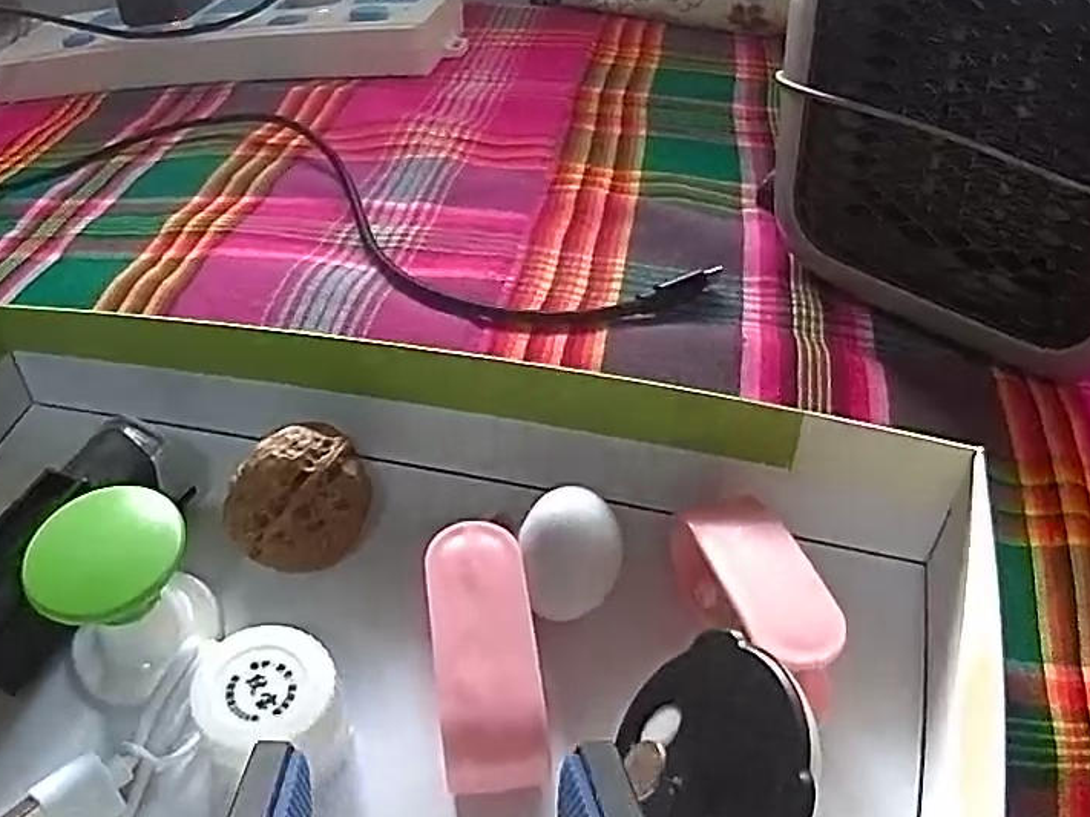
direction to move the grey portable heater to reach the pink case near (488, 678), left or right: left
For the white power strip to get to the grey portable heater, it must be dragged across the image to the right.
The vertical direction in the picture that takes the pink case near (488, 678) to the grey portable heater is up.
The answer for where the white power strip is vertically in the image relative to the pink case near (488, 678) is up.
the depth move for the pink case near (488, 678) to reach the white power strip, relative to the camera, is farther
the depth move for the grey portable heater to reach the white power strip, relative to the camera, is farther
